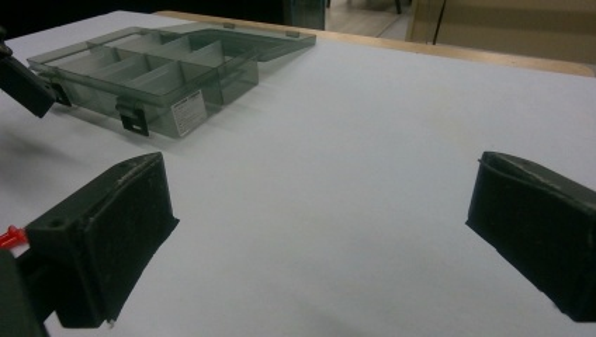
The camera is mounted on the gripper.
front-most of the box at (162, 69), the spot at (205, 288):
The spot at (205, 288).
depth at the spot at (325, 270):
16.2 centimeters.
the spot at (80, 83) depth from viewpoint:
27.3 centimeters.
